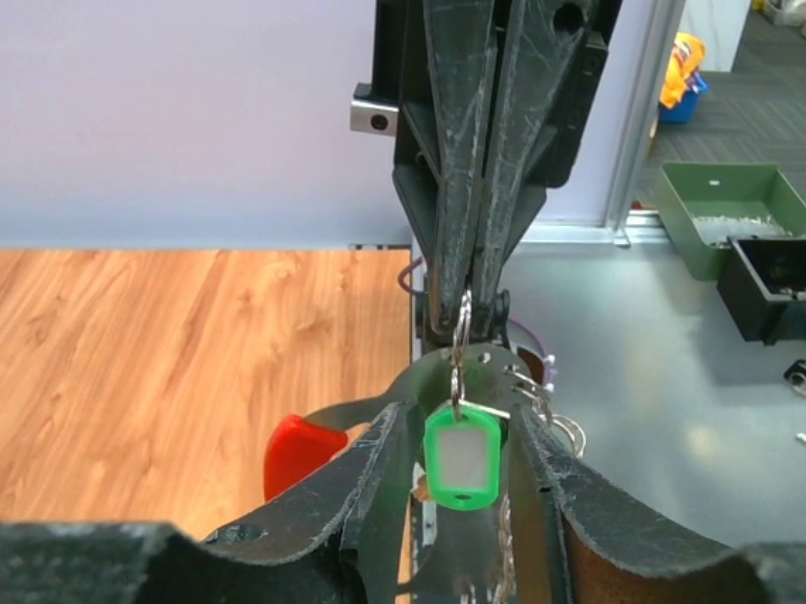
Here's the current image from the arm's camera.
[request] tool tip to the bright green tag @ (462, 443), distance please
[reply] Distance is 0.9 centimeters.
